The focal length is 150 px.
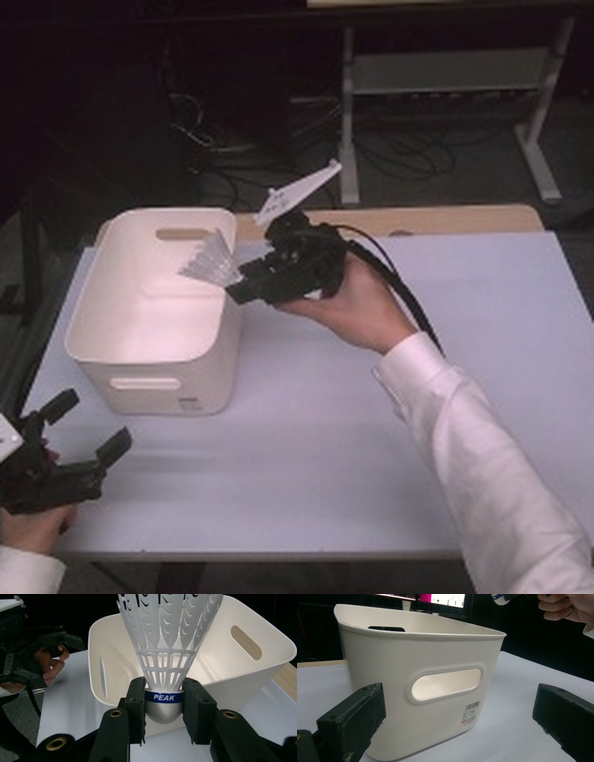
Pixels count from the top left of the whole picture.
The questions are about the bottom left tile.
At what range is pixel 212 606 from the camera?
2.51 inches

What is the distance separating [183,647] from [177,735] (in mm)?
243

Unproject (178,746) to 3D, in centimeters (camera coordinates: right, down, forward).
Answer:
(5.2, 11.9, 26.5)

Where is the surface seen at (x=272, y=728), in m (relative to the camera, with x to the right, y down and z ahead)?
(0.222, 0.091, 0.270)

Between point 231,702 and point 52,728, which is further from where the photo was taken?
point 52,728

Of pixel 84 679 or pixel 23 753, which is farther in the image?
pixel 23 753

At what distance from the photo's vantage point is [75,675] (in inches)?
14.87

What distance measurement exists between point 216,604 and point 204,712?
0.048 metres

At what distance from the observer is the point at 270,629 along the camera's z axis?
0.720 ft

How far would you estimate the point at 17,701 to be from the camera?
3.691 feet

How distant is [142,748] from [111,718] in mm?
233

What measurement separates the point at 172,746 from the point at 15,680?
260 millimetres

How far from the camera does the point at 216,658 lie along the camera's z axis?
348 millimetres

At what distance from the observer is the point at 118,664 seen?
0.333m

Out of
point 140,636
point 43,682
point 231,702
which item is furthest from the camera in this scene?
point 231,702

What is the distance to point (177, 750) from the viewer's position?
10.27 inches

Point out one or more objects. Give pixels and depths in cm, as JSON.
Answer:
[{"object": "white plastic shuttlecock", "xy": [164, 653], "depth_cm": 7.0}]

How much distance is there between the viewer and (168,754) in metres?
0.258
